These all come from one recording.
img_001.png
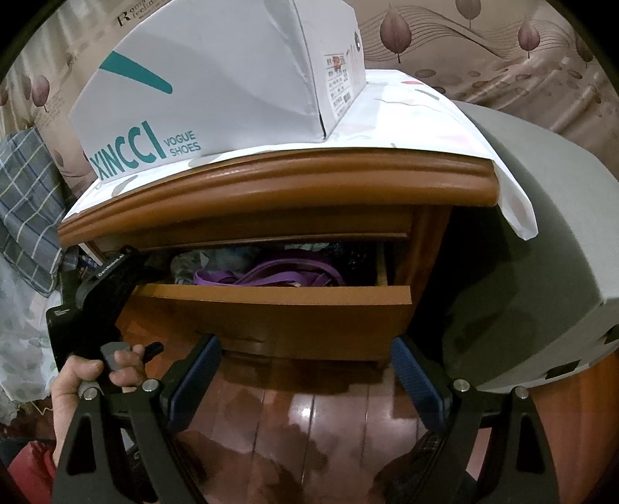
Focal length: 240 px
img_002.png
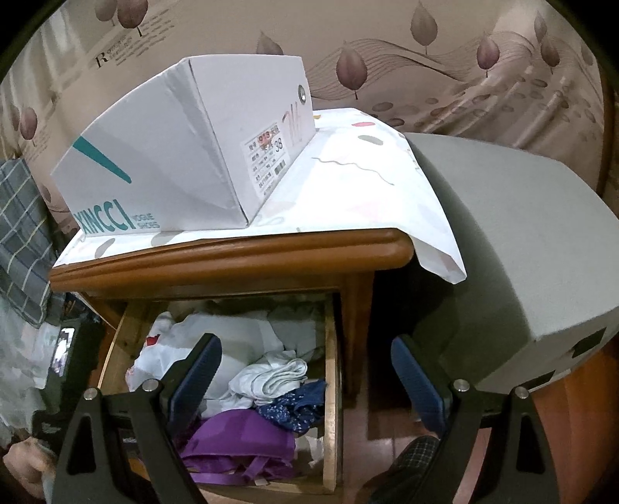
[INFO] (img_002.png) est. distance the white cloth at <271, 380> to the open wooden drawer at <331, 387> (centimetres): 6.0
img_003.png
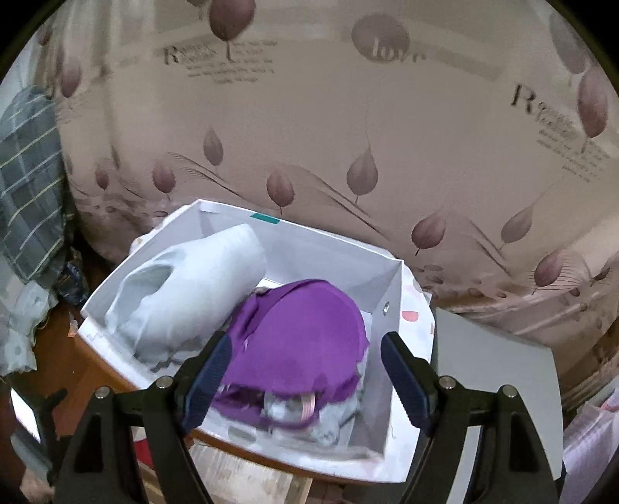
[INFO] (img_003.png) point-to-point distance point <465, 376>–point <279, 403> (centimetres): 33.2
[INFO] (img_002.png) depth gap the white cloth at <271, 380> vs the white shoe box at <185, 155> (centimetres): 10.4
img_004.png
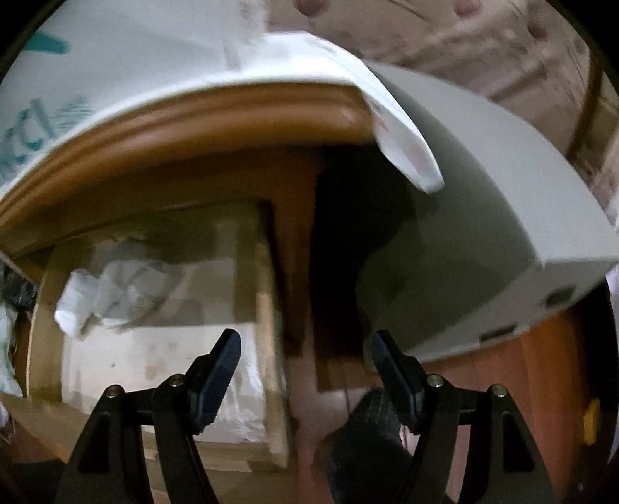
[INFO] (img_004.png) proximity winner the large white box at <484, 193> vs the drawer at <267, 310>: large white box
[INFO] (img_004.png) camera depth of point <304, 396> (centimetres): 43.2
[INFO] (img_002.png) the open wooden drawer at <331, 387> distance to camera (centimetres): 21.3
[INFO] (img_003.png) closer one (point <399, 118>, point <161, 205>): point <399, 118>
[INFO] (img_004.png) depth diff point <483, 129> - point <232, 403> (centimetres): -5.9
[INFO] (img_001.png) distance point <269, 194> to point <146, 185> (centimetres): 10.0
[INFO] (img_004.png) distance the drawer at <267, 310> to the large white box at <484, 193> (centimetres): 17.5
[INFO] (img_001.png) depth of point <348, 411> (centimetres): 42.3
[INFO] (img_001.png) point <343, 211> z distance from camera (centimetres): 15.9
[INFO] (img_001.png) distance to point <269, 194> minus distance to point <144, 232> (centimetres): -8.3
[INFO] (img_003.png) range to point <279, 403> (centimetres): 19.7
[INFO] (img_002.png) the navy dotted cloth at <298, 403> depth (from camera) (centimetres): 20.1
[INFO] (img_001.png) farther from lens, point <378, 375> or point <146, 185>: point <378, 375>
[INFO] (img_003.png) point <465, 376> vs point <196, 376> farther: point <465, 376>
